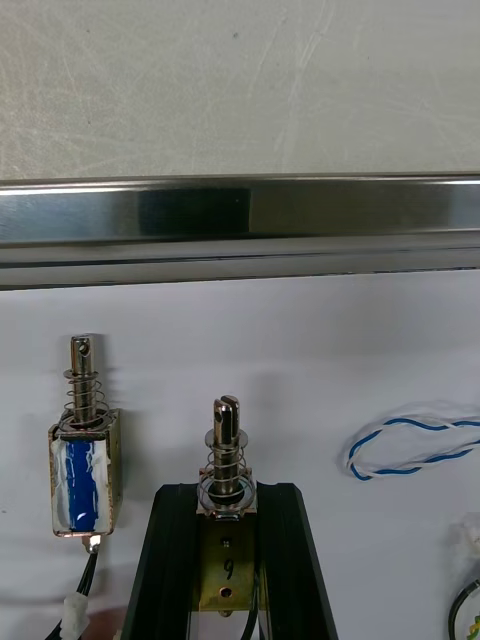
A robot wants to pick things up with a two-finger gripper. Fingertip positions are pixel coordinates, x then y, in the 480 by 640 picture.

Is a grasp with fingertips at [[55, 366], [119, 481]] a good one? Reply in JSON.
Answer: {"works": false, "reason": "too_narrow"}

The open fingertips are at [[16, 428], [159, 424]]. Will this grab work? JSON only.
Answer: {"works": true}

